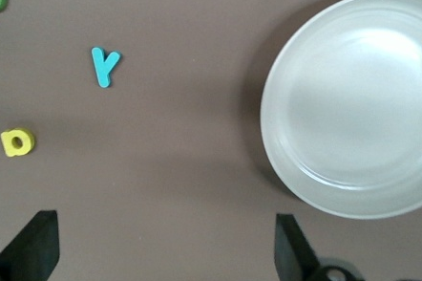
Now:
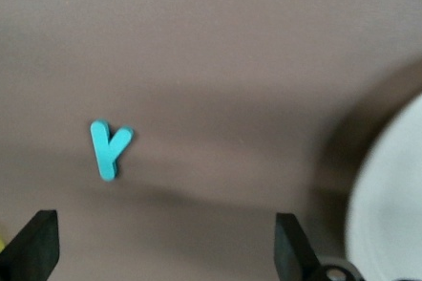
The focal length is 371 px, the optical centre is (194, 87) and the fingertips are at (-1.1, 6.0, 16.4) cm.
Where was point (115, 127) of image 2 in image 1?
[108, 51]
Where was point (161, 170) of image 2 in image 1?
[140, 80]
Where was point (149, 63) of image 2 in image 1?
[130, 7]
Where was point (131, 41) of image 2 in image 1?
out of view
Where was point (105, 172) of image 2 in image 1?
[102, 82]
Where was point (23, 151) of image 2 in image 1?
[46, 69]
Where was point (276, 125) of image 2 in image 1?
[216, 49]
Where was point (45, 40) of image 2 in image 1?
out of view
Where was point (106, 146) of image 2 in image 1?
[102, 64]
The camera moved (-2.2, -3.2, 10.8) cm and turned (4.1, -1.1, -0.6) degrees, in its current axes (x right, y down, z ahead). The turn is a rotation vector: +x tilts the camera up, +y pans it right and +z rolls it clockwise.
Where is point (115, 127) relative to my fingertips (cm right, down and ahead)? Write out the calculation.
Match in image 1: (108, 51)
Lens distortion: small
With the camera's turn undone = (108, 51) rotated by (-4.1, 1.1, 0.6) degrees = (116, 77)
Parallax in y = 77 - 127 = -50 px
Pixels from centre = 77 - 87 = -10 px
Depth = (focal length * move down - pixels from centre * move ahead) / parallax = (371 * (-3.2) - (-10) * 10.8) / (-50) = (-1187.2 - (-108)) / (-50) = -1079.2 / (-50) = 21.6 cm
Right of the camera = (x - centre x) * depth / focal length = (115 - 194) * 21.6 / 371 = -4.6 cm
Down from the camera = (y - centre y) * depth / focal length = (127 - 87) * 21.6 / 371 = 2.3 cm
Offset = (right, down, depth) - fingertips = (-4.6, 2.3, 21.6) - (-1.1, 6.0, 16.4) = (-3.5, -3.7, 5.2) cm
Between the fingers? no
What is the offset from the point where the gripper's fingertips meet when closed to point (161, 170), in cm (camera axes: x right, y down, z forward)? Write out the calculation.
Match in image 1: (140, 80)
Lens distortion: small
With the camera's turn undone = (140, 80) rotated by (-4.1, 1.1, 0.6) degrees = (147, 106)
Parallax in y = 106 - 170 = -64 px
Pixels from centre = 106 - 87 = 19 px
Depth = (focal length * move down - pixels from centre * move ahead) / parallax = (371 * (-3.2) - 19 * 10.8) / (-64) = (-1187.2 - 205.2) / (-64) = -1392.4 / (-64) = 21.8 cm
Right of the camera = (x - centre x) * depth / focal length = (161 - 194) * 21.8 / 371 = -1.9 cm
Down from the camera = (y - centre y) * depth / focal length = (170 - 87) * 21.8 / 371 = 4.9 cm
Offset = (right, down, depth) - fingertips = (-1.9, 4.9, 21.8) - (-1.1, 6.0, 16.4) = (-0.8, -1.1, 5.4) cm
Between the fingers? no
